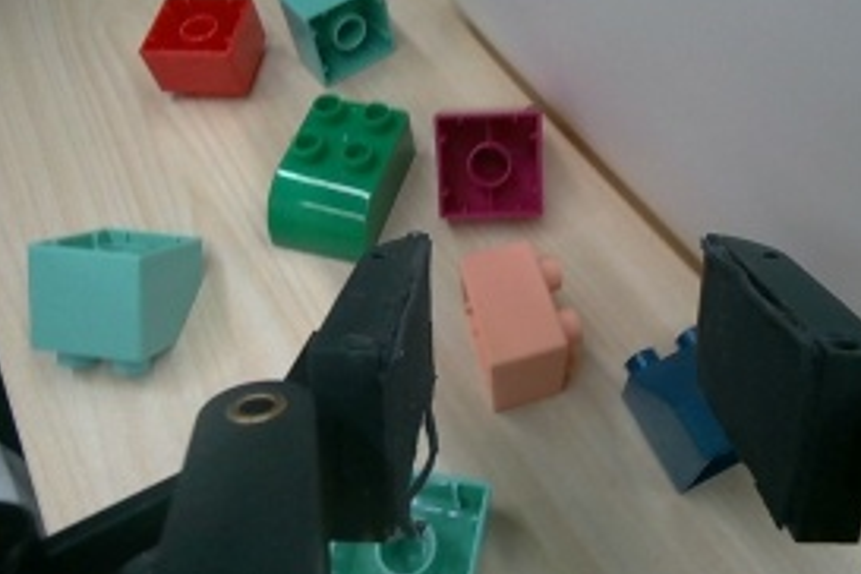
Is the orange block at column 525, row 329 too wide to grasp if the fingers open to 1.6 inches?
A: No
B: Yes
A

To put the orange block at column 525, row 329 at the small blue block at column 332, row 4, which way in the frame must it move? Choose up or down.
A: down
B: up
B

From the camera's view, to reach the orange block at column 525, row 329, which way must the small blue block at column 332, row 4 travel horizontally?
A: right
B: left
A

